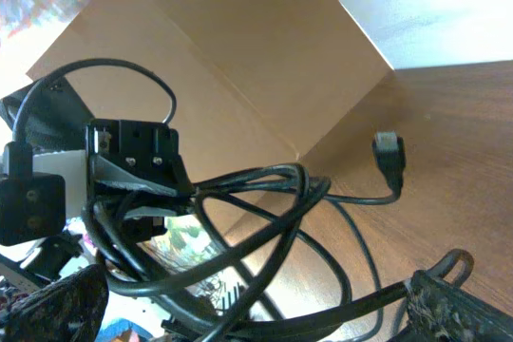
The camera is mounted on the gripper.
Question: How much lateral travel brings the tool tip in line with the plug located at [19, 194]?
Answer: 15.0 centimeters to the left

Question: Along the gripper's axis, how far is the plug located at [19, 194] ahead of the jaws?
Answer: 9.4 centimeters

